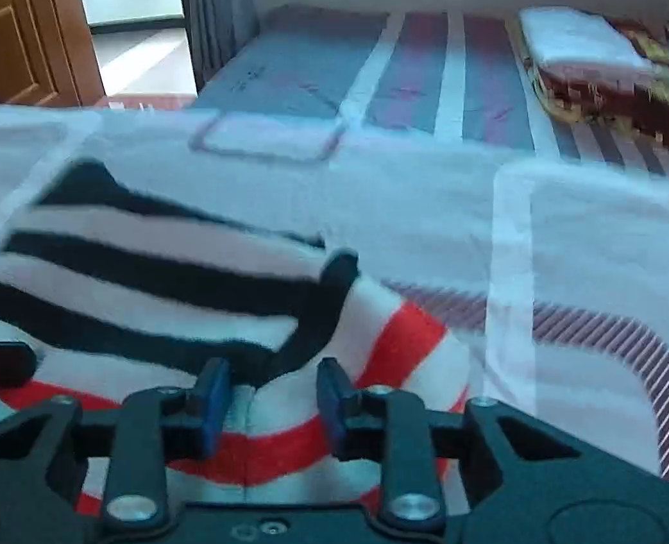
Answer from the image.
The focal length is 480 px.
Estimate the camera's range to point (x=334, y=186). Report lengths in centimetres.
~30.4 cm
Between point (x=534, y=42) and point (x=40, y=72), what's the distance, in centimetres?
~206.6 cm
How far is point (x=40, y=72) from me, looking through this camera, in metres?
~1.794 m
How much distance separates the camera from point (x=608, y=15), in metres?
~1.348 m
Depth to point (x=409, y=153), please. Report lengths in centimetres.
~33.0 cm
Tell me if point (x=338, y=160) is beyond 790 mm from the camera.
no
